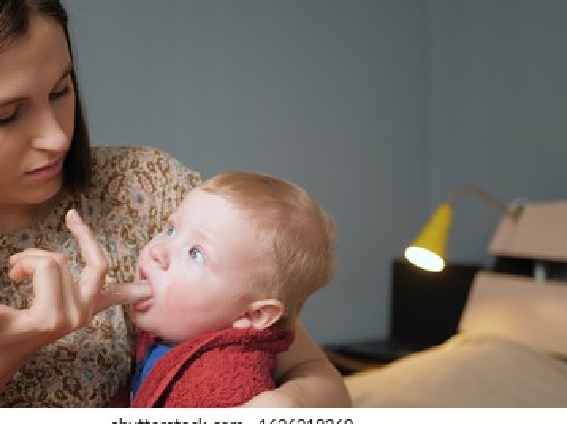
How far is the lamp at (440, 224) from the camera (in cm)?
190.3
